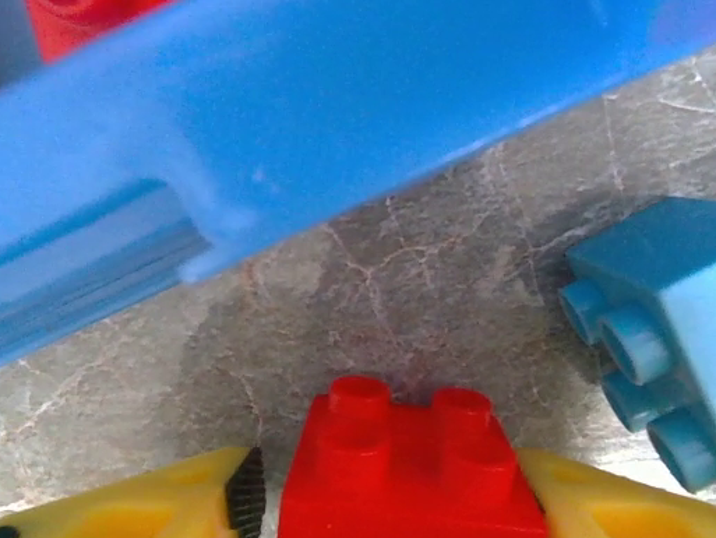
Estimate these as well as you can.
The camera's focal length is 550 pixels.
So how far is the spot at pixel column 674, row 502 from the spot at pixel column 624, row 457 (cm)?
2.6 centimetres

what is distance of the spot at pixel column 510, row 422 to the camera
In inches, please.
3.7 inches

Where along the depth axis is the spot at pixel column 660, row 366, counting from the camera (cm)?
6.2 centimetres

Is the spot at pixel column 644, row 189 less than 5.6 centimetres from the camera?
No

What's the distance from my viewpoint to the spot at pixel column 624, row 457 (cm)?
9.3 centimetres

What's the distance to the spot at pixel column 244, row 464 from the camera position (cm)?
8.1 centimetres

